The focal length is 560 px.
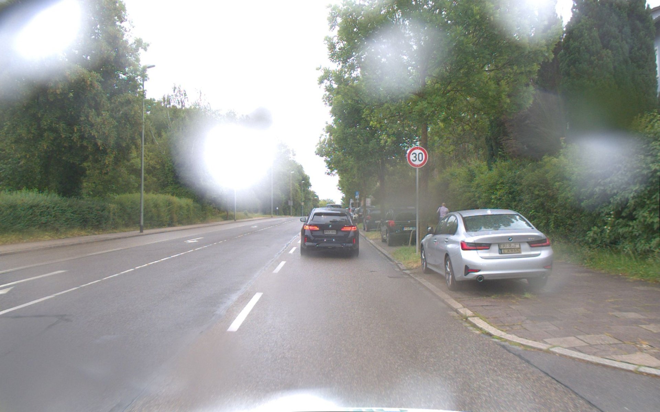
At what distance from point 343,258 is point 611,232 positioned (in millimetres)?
7347

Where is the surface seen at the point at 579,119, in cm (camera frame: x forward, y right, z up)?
(1879, 825, 268)

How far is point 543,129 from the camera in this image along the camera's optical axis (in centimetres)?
1952

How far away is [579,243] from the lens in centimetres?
1503

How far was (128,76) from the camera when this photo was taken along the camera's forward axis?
113 ft

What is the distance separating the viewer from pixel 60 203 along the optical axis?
2759 centimetres

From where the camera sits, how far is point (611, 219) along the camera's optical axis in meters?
13.1

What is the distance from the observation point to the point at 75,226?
2930cm

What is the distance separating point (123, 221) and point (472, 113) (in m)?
25.8

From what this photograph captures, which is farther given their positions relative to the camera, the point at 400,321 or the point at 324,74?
the point at 324,74

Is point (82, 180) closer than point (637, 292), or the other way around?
point (637, 292)

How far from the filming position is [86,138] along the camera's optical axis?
28.4 meters

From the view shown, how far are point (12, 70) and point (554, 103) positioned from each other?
24.0 m

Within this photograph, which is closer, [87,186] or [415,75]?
[415,75]

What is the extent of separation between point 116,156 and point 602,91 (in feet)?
78.6

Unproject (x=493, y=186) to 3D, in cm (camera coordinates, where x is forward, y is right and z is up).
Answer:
(2267, 646, 62)

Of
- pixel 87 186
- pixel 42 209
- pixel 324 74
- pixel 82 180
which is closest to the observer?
pixel 324 74

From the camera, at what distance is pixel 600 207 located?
13670mm

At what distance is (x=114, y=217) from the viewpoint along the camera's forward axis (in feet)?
114

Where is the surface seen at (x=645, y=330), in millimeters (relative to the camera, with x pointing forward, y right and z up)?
(6834, 3816, -1496)

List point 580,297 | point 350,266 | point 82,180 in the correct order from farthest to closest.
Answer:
point 82,180
point 350,266
point 580,297

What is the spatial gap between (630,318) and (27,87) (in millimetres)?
27751

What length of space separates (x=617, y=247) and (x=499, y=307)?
22.1 feet
